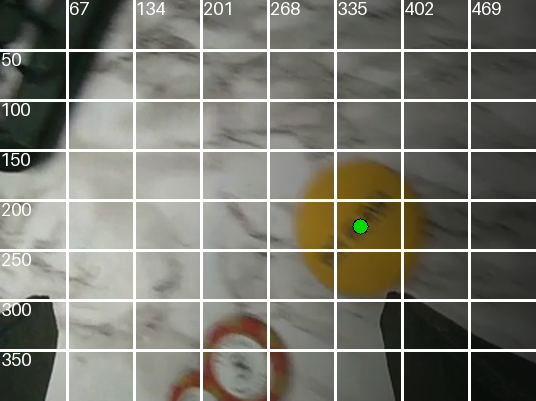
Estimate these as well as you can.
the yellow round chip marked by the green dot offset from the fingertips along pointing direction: 0.05 m.
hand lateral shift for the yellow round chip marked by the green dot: Right: 0.05 m.
